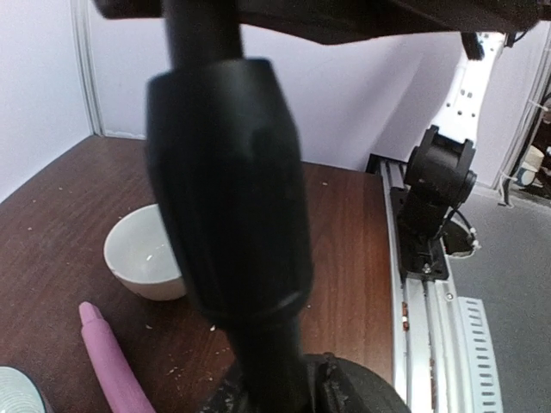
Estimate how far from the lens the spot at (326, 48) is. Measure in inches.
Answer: 18.4 inches from the camera.
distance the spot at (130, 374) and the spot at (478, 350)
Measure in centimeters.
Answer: Straight line: 35.2 centimeters.
